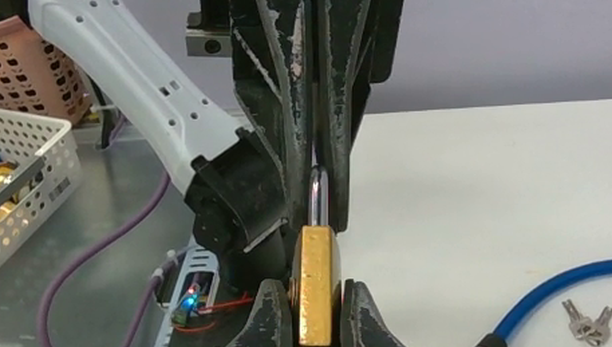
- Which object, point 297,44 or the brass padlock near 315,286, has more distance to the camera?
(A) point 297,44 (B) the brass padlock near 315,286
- (A)
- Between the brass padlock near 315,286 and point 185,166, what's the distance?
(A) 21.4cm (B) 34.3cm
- (B)
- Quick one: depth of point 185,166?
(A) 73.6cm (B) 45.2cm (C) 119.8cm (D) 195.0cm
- (B)
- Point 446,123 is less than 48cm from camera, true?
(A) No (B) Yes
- (A)
